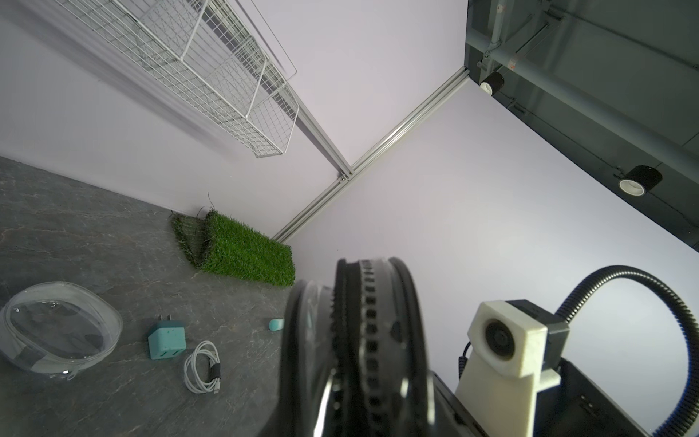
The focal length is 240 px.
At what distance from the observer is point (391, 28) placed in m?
0.621

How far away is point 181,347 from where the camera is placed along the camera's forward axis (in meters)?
0.381

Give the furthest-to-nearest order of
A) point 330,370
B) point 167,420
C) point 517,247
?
1. point 517,247
2. point 167,420
3. point 330,370

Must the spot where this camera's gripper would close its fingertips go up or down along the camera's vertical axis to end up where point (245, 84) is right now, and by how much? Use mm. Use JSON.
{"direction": "up", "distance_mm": 309}

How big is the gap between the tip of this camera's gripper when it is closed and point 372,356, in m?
0.036

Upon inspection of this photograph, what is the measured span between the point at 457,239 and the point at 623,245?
0.408m

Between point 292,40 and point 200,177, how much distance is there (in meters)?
0.370

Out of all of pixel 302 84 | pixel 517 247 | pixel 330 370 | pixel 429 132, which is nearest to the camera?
pixel 330 370

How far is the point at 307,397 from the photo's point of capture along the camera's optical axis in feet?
0.198

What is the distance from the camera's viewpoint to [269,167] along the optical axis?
0.713 metres

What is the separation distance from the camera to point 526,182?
2.511 ft

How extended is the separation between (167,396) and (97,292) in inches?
6.80

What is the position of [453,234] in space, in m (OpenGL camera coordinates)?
(0.323, -0.056, -0.789)

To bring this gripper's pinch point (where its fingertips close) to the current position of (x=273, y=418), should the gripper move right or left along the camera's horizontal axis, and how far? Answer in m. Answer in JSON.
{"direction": "left", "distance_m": 0.019}

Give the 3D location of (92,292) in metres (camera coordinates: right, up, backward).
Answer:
(-0.374, -0.103, -0.352)

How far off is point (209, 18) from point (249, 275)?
52.0 cm

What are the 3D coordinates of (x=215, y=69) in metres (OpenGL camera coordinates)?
(-0.263, 0.263, -0.472)

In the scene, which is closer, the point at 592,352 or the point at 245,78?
the point at 245,78

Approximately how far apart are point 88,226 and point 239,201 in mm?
349

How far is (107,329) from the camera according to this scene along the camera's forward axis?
32.5 centimetres

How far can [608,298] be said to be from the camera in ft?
2.059

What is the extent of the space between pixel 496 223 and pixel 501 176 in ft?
0.491

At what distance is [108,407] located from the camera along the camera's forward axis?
0.290 m

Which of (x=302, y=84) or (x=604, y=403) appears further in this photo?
(x=302, y=84)

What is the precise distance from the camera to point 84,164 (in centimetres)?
46.4

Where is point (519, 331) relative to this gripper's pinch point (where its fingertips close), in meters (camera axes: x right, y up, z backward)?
(0.079, -0.001, -0.020)

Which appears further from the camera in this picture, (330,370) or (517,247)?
(517,247)
